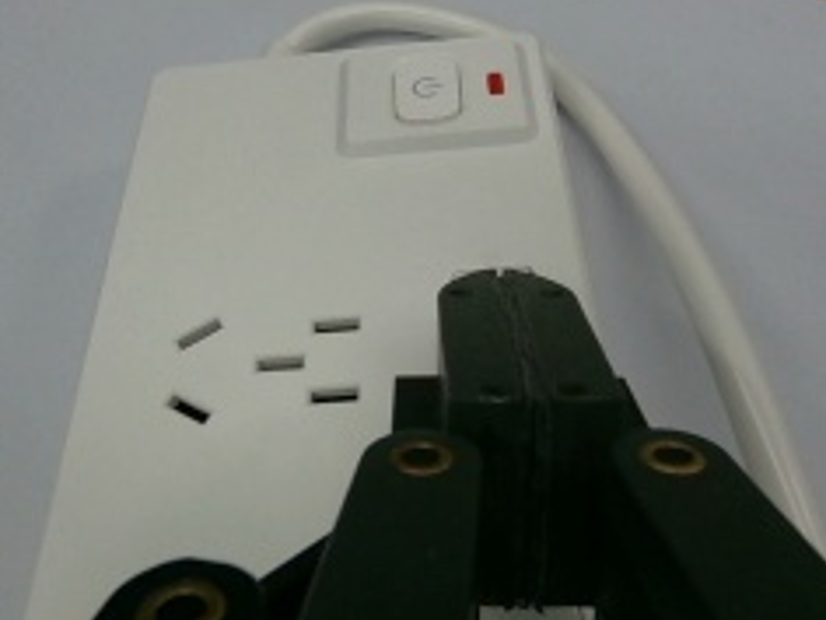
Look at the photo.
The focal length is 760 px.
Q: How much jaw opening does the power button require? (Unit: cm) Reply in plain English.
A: 1.3 centimetres, roughly.
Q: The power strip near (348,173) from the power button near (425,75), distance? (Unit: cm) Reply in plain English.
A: Around 2.8 centimetres, point to point.
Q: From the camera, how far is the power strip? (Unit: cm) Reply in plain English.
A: Close to 14.5 centimetres.
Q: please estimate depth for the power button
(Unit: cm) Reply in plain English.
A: 15.5 centimetres or so.
